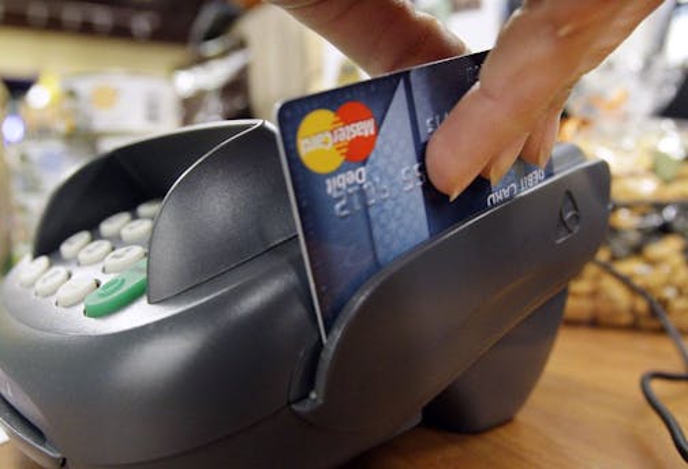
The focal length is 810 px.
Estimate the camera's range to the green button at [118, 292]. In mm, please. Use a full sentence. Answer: The z-distance from the camera to the green button at [118, 292] is 180 mm.
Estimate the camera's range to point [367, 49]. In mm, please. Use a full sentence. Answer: The z-distance from the camera to point [367, 49] is 241 mm.
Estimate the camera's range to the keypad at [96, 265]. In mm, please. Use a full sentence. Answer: The z-distance from the camera to the keypad at [96, 265] is 209 mm.
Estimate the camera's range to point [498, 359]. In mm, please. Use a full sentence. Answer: The z-distance from the camera to point [498, 359] is 223 mm.
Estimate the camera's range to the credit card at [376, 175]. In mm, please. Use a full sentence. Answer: The z-distance from the camera to the credit card at [376, 175] is 173 mm.
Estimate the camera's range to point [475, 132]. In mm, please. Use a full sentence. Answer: The z-distance from the camera to point [475, 132] is 171 mm.
